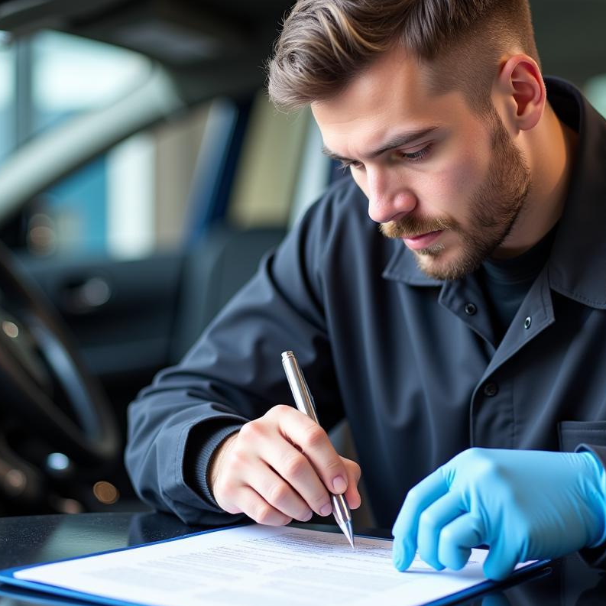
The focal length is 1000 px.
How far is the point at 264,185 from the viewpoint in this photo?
519 cm

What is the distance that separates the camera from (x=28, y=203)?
251 centimetres

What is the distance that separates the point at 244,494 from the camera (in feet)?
3.29

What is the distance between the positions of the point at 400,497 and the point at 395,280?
1.00ft

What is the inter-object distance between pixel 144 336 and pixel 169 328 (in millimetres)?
66

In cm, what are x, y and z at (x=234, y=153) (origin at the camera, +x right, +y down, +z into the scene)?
(-20, -44, 296)

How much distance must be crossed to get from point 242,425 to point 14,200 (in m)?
1.56

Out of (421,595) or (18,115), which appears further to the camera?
(18,115)

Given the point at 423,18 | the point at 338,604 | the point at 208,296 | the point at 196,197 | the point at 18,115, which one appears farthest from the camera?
the point at 18,115

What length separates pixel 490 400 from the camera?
123 cm

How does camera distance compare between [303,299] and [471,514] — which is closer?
[471,514]

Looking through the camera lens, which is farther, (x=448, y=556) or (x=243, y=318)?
(x=243, y=318)

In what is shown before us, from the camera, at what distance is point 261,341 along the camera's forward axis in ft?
4.52

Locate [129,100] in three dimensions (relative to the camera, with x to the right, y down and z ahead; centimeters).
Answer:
(-44, -52, 256)

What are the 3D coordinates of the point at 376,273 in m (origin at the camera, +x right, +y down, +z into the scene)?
(0.10, -0.04, 1.38)

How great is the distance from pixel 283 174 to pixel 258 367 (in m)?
3.25

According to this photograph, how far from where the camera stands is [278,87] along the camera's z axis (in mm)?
1151

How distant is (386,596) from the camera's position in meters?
0.76

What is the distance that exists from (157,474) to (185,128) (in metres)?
5.72

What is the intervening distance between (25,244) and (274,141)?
2.35 metres

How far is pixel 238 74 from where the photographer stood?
2.61 m

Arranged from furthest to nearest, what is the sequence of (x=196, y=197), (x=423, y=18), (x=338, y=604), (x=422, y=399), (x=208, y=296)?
(x=196, y=197)
(x=208, y=296)
(x=422, y=399)
(x=423, y=18)
(x=338, y=604)

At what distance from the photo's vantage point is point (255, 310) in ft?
4.65
